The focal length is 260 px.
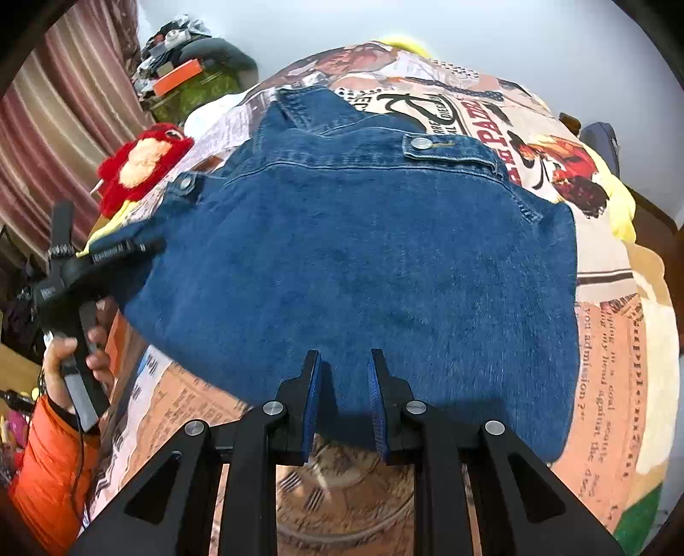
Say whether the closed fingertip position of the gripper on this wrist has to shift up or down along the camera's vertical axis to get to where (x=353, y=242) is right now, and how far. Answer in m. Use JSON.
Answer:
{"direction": "up", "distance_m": 0.062}

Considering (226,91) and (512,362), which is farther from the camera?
(226,91)

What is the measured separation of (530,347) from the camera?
4.16 inches

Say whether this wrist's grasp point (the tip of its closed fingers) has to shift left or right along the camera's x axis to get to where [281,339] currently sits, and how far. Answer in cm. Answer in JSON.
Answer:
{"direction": "left", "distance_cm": 3.4}

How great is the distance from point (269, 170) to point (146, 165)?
20.45 inches

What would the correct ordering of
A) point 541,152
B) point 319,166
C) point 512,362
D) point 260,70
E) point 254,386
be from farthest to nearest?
point 260,70, point 541,152, point 319,166, point 254,386, point 512,362

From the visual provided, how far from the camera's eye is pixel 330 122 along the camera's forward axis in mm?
196

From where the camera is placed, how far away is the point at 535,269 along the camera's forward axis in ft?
0.390

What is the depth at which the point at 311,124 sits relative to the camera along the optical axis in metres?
0.207

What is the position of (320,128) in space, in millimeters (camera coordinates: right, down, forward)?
(-21, -138, 197)

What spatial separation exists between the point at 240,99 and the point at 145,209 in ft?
1.974

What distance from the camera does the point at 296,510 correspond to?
0.110 meters

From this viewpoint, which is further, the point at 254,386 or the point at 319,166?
the point at 319,166

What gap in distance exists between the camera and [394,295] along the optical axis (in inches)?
5.06

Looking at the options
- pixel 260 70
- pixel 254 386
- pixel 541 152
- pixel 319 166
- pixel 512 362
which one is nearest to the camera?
pixel 512 362

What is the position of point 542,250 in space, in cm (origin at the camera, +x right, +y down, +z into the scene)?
(11.7, -2.2, 12.2)

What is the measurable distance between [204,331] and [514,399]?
0.179m

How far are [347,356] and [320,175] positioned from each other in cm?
11.7

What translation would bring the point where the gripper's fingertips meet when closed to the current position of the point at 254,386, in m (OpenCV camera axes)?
(-0.051, 0.017, 0.002)

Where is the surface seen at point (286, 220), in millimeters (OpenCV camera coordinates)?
(-37, -43, 159)

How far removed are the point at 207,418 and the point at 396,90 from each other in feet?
1.475

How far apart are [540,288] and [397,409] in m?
0.105

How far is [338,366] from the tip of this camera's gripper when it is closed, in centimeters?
0.9

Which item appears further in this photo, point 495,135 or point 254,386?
point 495,135

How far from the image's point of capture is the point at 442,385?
109 millimetres

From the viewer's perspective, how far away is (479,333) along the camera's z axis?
0.114 m

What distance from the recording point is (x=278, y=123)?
217mm
